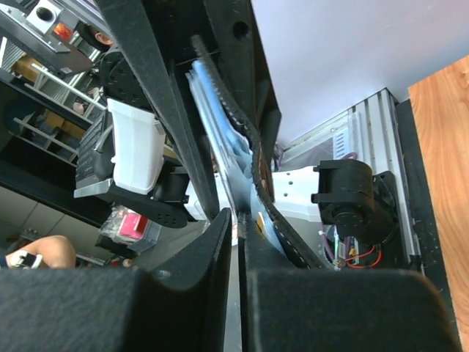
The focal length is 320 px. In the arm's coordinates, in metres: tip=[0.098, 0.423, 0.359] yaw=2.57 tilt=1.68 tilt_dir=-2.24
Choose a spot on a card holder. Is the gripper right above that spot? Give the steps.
Card holder: at (231, 140)
Going straight down, the gripper lands at: (236, 215)
Error right in the image: about 0.021 m
Error up in the image: about 0.016 m
Image right, in the arm's axes = (cos(yaw), sin(yaw)) = (cos(2.57), sin(2.57)) = (-0.841, 0.541)
Image up, in the arm's axes = (-sin(yaw), cos(yaw)) = (-0.541, -0.841)
Move = error right * image right + error up * image up = 0.021 * (-0.841, 0.541) + 0.016 * (-0.541, -0.841) = (-0.026, -0.002) m
New position = tip + move = (0.098, 0.423) + (-0.026, -0.002) = (0.072, 0.421) m
Distance to move = sqrt((-0.026)^2 + (-0.002)^2) = 0.026 m
Lined up (within 0.02 m)? 0.026 >= 0.02, so no
